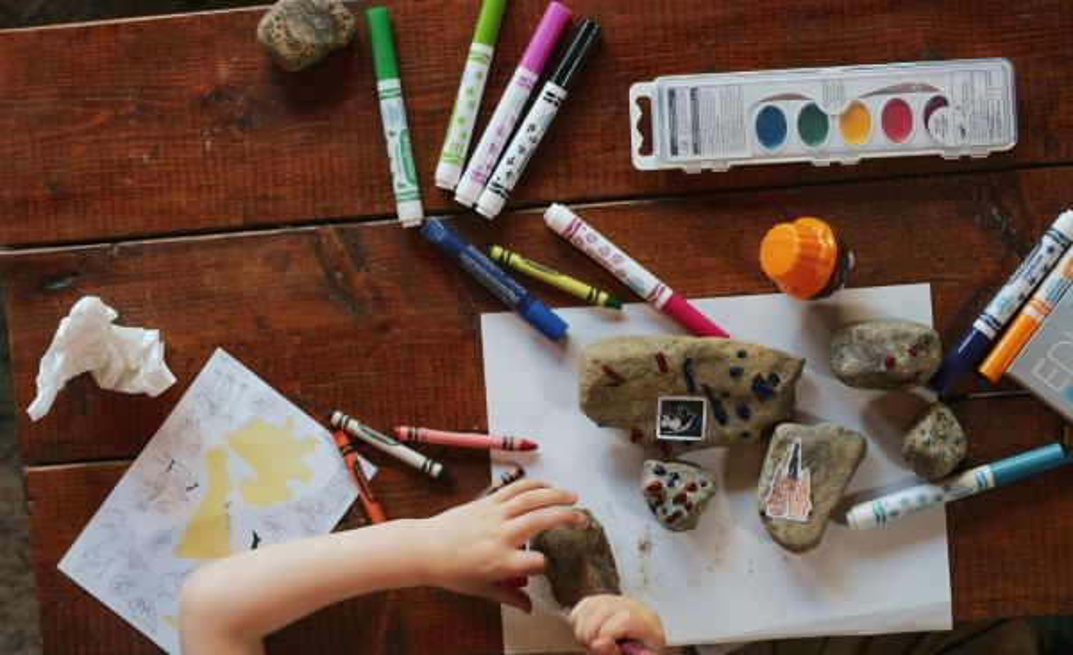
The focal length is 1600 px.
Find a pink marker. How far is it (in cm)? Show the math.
Location: (628, 271)
Edge pixels: (548, 210), (728, 335)
Size in the image = sqrt((728 - 548)^2 + (335 - 210)^2) = 219 px
Actual size: about 13.4 cm
Depth = focal length * actual size / size in the image = 1600 * 13.4 / 219 = 97.9 cm
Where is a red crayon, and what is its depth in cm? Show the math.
Location: (464, 439)
Edge pixels: (396, 433), (537, 446)
Size in the image = sqrt((537 - 396)^2 + (446 - 433)^2) = 142 px
Actual size: about 8.7 cm
Depth = focal length * actual size / size in the image = 1600 * 8.7 / 142 = 98.0 cm
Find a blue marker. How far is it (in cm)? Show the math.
Location: (494, 280)
Edge pixels: (424, 224), (562, 335)
Size in the image = sqrt((562 - 424)^2 + (335 - 224)^2) = 177 px
Actual size: about 10.8 cm
Depth = focal length * actual size / size in the image = 1600 * 10.8 / 177 = 97.6 cm
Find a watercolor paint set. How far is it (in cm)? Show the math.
Location: (827, 113)
Edge pixels: (633, 124), (1013, 102)
Size in the image = sqrt((1013 - 633)^2 + (124 - 102)^2) = 381 px
Actual size: about 22.9 cm
Depth = focal length * actual size / size in the image = 1600 * 22.9 / 381 = 96.2 cm
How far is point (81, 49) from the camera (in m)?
0.994
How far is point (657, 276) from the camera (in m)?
0.988
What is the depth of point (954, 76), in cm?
96.7
